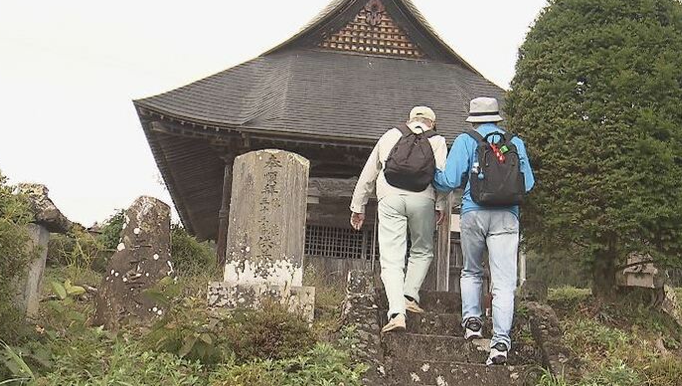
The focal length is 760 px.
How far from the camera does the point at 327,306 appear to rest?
7.59m

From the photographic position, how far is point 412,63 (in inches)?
607

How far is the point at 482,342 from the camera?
6.13 meters

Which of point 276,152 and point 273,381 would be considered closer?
point 273,381

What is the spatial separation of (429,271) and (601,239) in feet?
16.4

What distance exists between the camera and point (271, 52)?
15.5 metres

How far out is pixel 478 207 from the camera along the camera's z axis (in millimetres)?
6003

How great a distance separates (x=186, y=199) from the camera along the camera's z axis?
16.9 metres

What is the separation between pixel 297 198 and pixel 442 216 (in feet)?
5.98

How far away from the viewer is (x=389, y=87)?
14.2 m

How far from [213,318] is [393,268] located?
1.48 meters

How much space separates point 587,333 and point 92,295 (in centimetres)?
576

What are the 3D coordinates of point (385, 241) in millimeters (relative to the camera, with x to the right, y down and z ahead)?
(366, 397, 6253)

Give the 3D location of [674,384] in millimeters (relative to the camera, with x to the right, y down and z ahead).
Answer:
(2360, 1354, 5350)

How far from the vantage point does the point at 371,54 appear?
15445 mm

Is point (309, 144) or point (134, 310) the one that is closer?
point (134, 310)

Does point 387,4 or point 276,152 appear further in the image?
point 387,4

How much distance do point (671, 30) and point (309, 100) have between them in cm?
700

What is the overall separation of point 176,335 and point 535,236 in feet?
11.4

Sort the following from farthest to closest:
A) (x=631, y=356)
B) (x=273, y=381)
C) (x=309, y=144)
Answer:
(x=309, y=144) → (x=631, y=356) → (x=273, y=381)

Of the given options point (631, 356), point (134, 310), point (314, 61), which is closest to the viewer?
point (631, 356)

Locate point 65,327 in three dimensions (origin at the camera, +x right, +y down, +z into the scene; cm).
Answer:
(-225, 110, 625)

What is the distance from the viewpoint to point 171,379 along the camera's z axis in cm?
507
